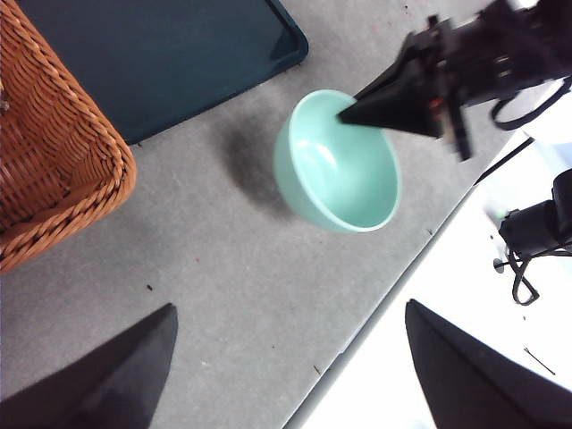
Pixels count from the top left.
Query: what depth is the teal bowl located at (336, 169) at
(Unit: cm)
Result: I'd say 39.7 cm.
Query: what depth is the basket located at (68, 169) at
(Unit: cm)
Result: I'd say 29.6 cm.
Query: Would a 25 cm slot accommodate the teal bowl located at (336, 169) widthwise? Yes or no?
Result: yes
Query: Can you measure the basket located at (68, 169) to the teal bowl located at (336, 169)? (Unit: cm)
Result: It's about 22.9 cm.
